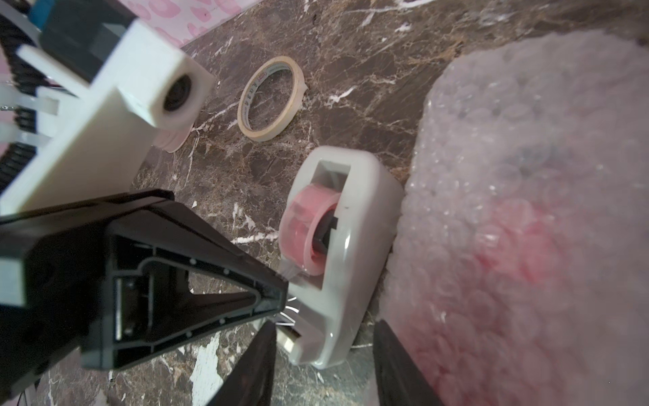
From this vantage point, how far off is the surface at (125, 227)? Tell me briefly.

Maybe 9.2 cm.

how far away is the surface at (357, 321) from the camera in this shot
Tell me briefly.

The camera is 14.2 cm from the surface at (357, 321).

For this photo, is the surface at (66, 177) or the surface at (344, 115) closer to the camera? Tell me briefly.

The surface at (66, 177) is nearer.

distance from camera to the surface at (171, 158)? Tell me briefly.

Somewhere near 36.2 cm.

the depth at the surface at (127, 224)? Tell me briefly.

9.4 cm or so.

